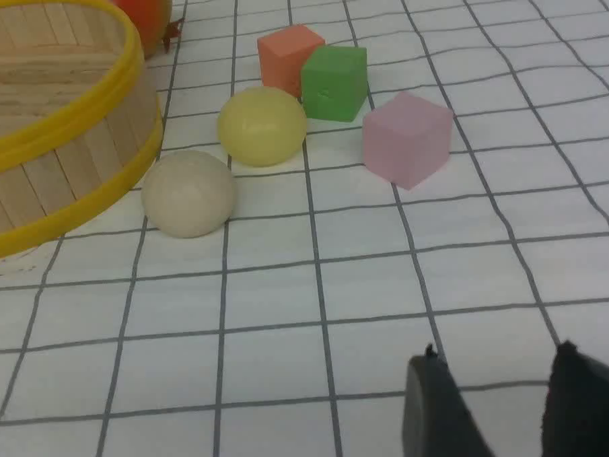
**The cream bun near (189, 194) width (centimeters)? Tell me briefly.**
For the cream bun near (189, 194), the width is 5.2 centimeters.

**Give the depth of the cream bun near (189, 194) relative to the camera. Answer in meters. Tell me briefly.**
In camera coordinates, the cream bun near (189, 194) has a depth of 0.324 meters.

